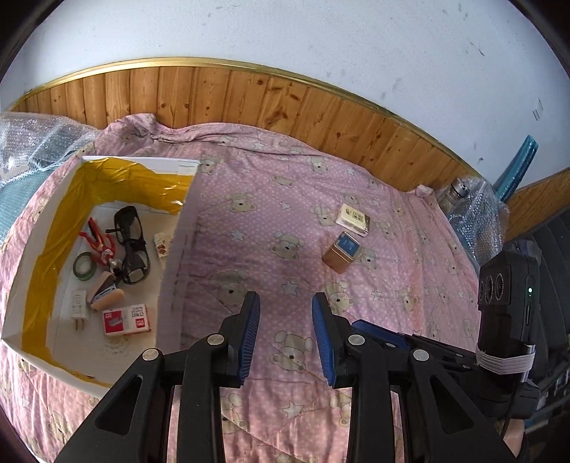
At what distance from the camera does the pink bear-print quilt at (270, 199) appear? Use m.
0.454 m
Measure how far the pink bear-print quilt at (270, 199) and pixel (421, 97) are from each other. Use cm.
51.0 cm
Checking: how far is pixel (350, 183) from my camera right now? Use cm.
56.8 cm
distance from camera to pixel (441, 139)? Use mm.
515 mm
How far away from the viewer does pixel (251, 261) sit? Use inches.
13.9 in
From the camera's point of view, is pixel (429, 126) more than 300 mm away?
yes
